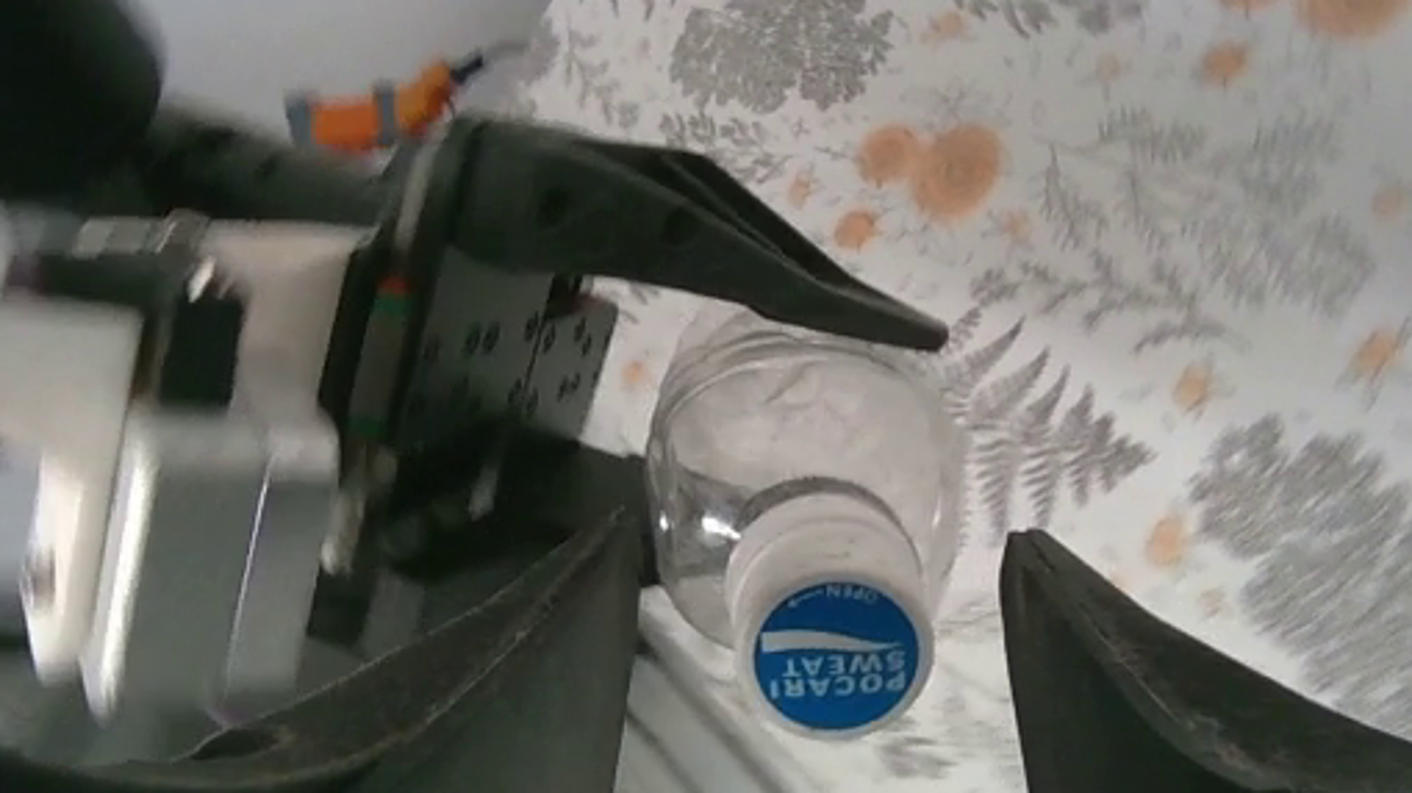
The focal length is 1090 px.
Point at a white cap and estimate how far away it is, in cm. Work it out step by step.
Position in the image: (822, 589)
Endpoints: (809, 494), (849, 735)
Span in pixels = √((849 − 809)² + (735 − 494)²) = 244 px
Actual span ≈ 3.7 cm
Distance = focal length × actual span / span in pixels = 1090 × 3.7 / 244 = 16.5 cm
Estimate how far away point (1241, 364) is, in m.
0.40
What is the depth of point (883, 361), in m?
0.22
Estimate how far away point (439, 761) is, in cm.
7.3
